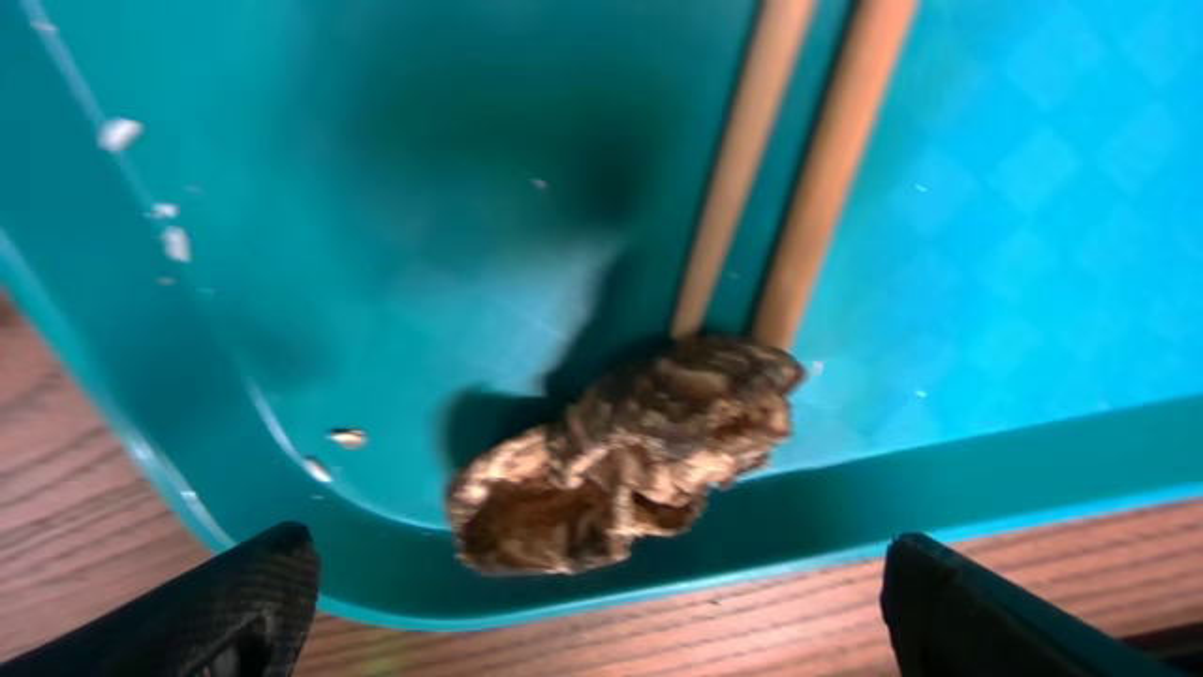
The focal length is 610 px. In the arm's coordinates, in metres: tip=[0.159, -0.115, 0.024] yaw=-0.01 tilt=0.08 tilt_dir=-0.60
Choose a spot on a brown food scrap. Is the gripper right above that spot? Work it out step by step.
Brown food scrap: pixel (598, 480)
Spot straight below the gripper: (593, 501)
Error right in the picture: about 0.001 m
Error up in the picture: about 0.002 m
Picture right, in the arm's axes = (cos(yaw), sin(yaw)) = (cos(-0.01), sin(-0.01)) = (1.000, -0.010)
Picture up, in the arm's axes = (-sin(yaw), cos(yaw)) = (0.010, 1.000)
Move = error right * picture right + error up * picture up = 0.001 * (1.000, -0.010) + 0.002 * (0.010, 1.000) = (0.001, 0.002) m
New position = tip + move = (0.159, -0.115) + (0.001, 0.002) = (0.160, -0.113) m
Distance to move = sqrt(0.001^2 + 0.002^2) = 0.002 m
Lined up (within 0.02 m)? 0.002 < 0.02, so yes
